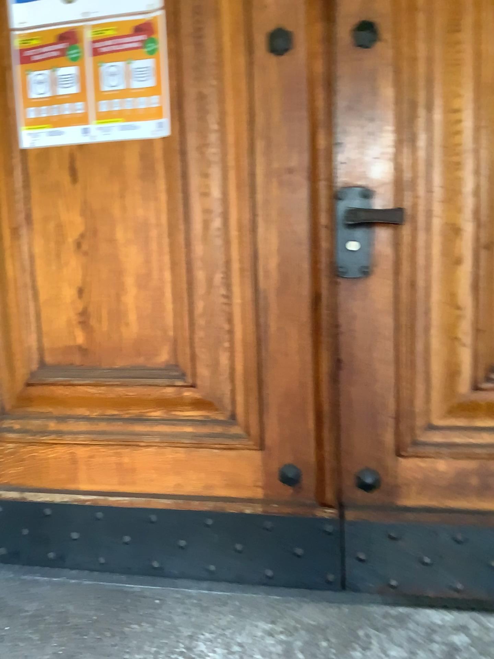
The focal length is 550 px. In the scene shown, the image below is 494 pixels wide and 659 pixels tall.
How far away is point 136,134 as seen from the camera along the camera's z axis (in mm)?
1411

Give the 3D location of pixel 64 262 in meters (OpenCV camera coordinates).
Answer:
(-0.50, -0.16, 1.50)

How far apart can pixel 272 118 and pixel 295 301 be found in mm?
458

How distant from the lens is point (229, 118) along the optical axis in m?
1.36

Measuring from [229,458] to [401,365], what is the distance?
52 cm

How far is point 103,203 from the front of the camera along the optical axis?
4.77 feet

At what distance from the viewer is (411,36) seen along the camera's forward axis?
127 cm

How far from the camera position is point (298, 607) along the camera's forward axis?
1.39 meters

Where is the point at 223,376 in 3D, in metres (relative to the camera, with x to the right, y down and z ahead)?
(-0.06, 0.14, 1.46)

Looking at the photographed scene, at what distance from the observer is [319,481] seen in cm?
146

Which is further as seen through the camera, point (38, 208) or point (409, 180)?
point (38, 208)

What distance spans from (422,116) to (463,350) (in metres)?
0.57

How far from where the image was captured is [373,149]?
1.32m

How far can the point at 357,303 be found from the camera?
138 centimetres

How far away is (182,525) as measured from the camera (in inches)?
59.7

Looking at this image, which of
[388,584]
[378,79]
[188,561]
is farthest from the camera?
[188,561]

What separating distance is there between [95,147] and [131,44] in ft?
0.89

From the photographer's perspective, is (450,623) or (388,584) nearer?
(450,623)

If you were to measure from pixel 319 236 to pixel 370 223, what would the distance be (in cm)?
13

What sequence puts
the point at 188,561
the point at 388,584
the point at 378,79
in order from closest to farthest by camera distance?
the point at 378,79, the point at 388,584, the point at 188,561

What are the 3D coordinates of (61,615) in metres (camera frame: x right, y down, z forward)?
(-0.47, 0.75, 1.40)

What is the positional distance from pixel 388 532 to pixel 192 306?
0.78 meters

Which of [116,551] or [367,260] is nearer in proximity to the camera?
[367,260]
